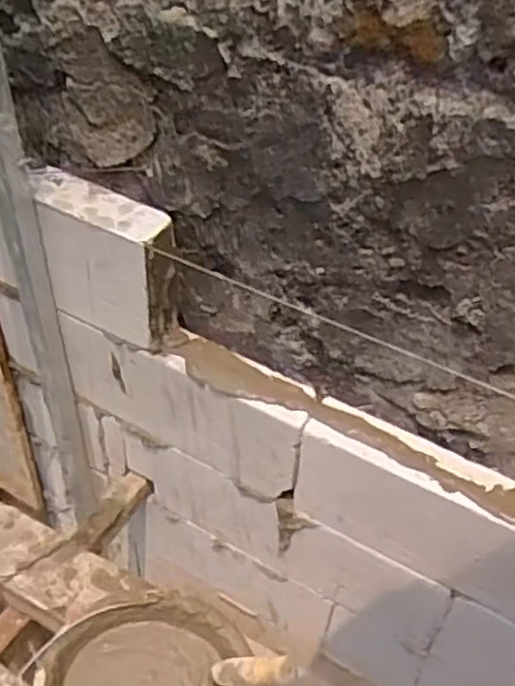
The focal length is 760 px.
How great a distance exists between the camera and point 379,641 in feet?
4.257

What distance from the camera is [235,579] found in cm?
144.1

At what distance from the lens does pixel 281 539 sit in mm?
1241

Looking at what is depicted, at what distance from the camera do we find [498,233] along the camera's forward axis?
0.838 meters

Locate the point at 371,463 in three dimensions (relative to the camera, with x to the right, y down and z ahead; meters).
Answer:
(0.153, 0.164, 1.016)

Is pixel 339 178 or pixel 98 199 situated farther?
pixel 98 199

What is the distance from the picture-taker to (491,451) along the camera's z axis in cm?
105.0

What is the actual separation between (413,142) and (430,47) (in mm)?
98

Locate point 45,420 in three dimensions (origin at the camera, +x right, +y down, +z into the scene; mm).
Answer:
(-416, 153, 1468)

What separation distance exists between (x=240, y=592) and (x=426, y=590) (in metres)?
0.459

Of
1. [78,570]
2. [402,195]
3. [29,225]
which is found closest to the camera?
[402,195]

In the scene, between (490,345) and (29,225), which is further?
(29,225)

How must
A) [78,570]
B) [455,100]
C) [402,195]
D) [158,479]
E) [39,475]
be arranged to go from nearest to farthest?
1. [455,100]
2. [402,195]
3. [78,570]
4. [158,479]
5. [39,475]

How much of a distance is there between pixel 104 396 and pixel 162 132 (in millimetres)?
469

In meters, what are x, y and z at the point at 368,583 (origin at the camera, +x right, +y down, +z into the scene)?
(0.180, 0.394, 1.217)

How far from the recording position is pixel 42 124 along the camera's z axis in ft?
3.577

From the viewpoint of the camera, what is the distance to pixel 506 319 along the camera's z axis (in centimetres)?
90.2

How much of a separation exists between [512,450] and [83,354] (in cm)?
66.9

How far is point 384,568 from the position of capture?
3.824 feet

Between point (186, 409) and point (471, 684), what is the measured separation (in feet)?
2.048

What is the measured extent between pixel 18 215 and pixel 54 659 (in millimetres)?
575

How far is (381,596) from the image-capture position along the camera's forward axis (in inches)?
47.79

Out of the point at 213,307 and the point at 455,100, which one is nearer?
the point at 455,100
